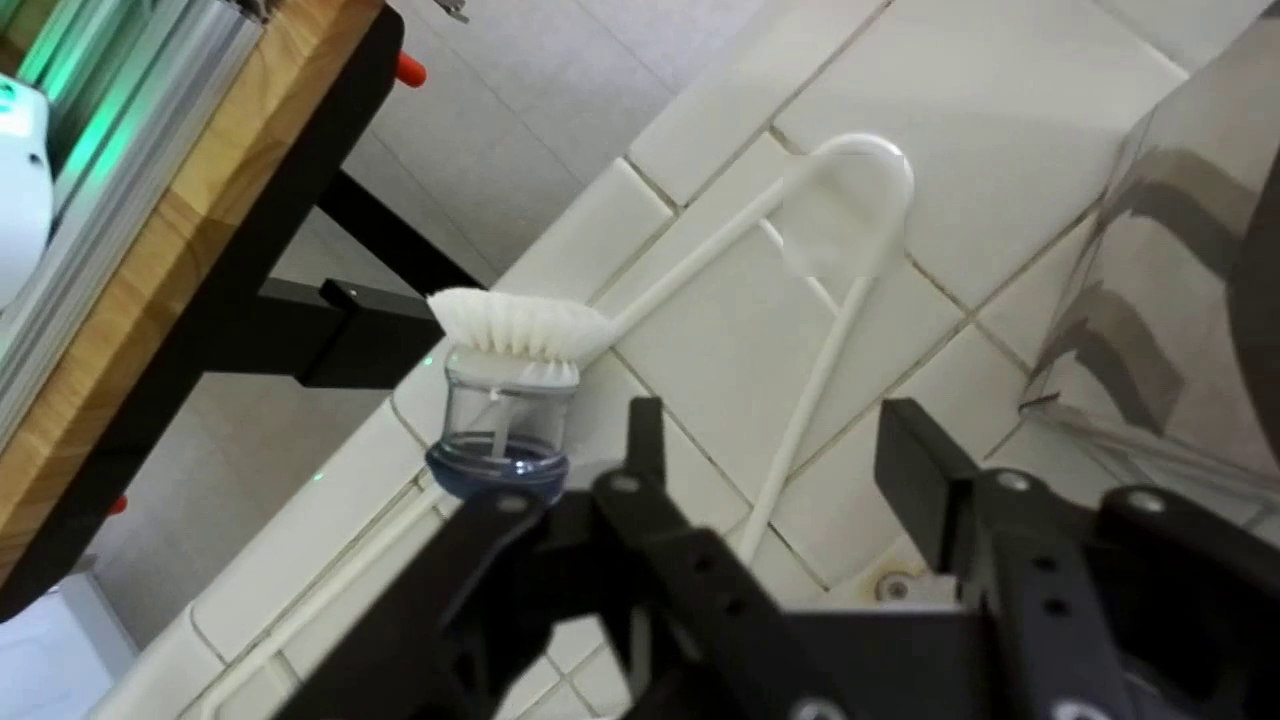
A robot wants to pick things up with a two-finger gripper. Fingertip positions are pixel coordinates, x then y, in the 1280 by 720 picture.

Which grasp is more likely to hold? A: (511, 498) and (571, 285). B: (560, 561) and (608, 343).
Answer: A

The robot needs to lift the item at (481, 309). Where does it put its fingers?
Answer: [[541, 504], [544, 280]]

